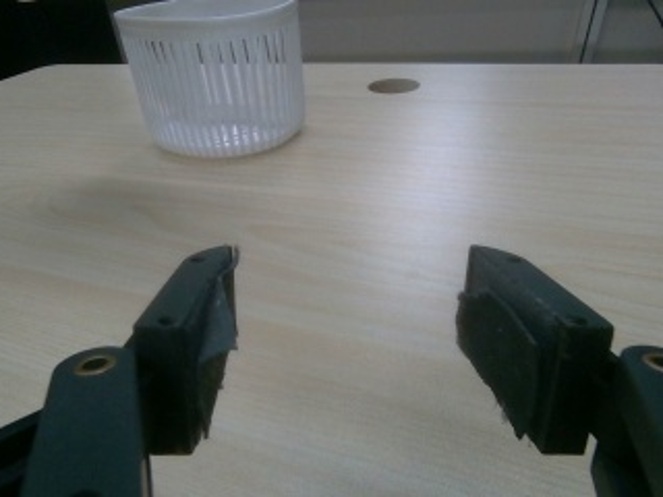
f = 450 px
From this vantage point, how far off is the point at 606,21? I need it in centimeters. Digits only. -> 135.7
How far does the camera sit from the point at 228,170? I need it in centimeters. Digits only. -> 31.0
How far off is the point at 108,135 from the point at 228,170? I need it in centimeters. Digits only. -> 15.0
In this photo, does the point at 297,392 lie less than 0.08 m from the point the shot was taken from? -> no
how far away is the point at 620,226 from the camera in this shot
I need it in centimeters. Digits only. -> 23.2
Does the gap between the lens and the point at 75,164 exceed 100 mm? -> yes
